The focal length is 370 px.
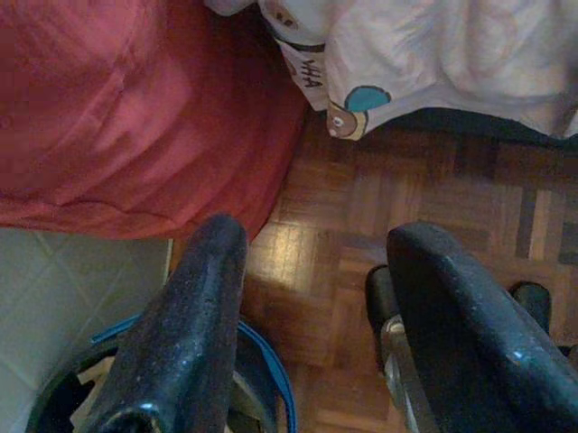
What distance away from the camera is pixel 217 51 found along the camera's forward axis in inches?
14.92

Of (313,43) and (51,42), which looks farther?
(313,43)

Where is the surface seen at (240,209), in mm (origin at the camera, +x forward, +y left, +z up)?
(535, 73, 9)

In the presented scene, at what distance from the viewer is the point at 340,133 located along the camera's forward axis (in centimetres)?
42.6

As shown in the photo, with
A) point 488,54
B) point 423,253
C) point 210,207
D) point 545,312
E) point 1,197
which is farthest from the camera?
point 545,312

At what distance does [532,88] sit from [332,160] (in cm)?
37.3

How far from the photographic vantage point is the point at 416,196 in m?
0.662

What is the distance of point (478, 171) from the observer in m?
0.654

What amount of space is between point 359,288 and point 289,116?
0.327 m

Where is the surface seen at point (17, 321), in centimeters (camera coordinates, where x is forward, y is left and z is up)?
(42.1, 31.6, -12.3)

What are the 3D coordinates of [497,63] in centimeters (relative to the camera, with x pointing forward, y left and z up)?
(32.4, -18.5, 13.6)

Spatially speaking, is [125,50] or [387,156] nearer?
[125,50]

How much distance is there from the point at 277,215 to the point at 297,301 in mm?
165

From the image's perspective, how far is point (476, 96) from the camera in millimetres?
376

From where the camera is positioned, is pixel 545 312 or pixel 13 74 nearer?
pixel 13 74

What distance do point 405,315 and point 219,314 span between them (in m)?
0.050

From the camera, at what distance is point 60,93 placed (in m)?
0.196

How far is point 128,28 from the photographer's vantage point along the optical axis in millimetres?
222

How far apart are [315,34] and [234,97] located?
0.429ft

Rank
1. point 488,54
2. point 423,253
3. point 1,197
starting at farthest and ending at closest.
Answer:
point 488,54 → point 1,197 → point 423,253

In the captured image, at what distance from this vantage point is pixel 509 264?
2.108ft

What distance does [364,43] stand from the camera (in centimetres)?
31.2

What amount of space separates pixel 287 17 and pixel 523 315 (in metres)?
0.345
